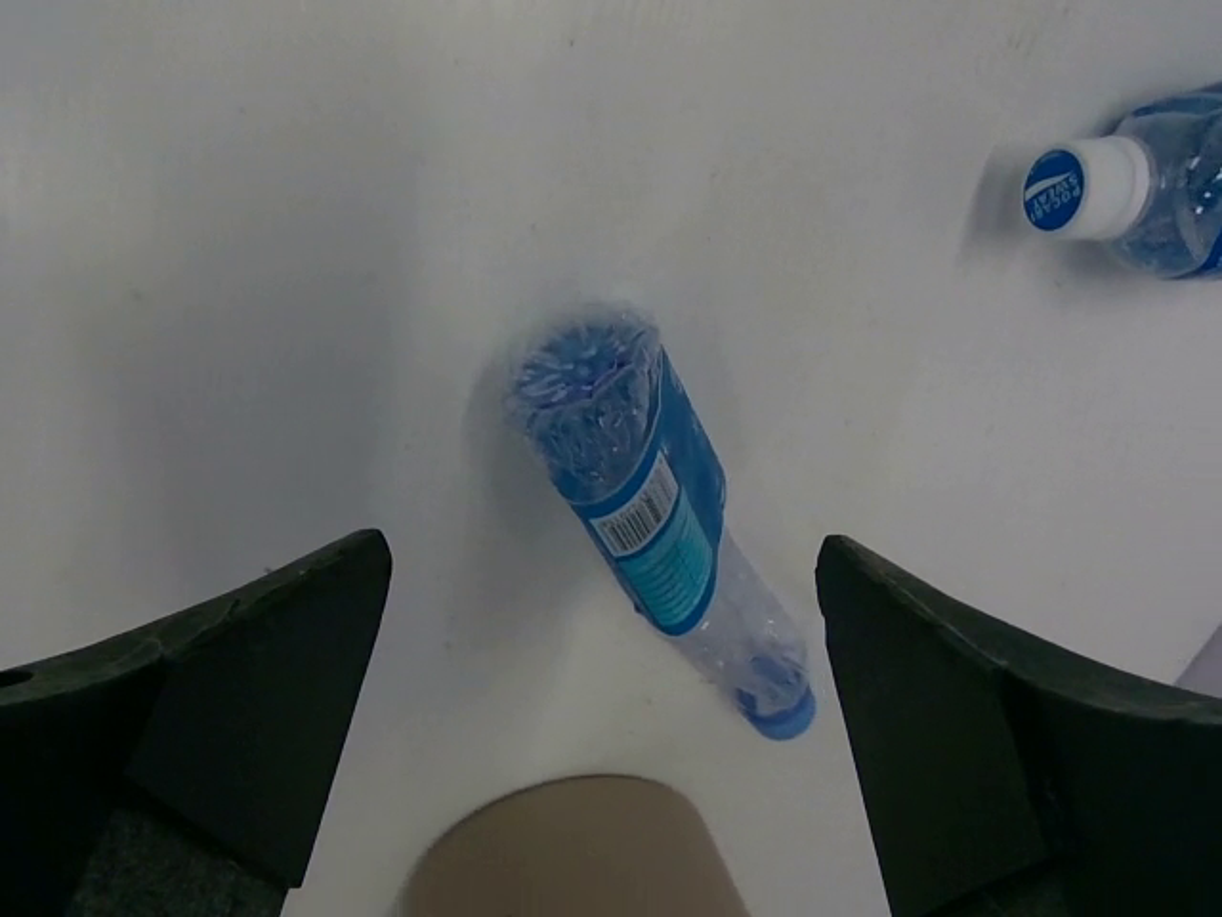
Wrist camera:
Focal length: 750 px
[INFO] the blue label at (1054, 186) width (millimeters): 19
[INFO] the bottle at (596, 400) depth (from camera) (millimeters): 201
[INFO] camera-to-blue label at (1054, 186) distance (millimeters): 233
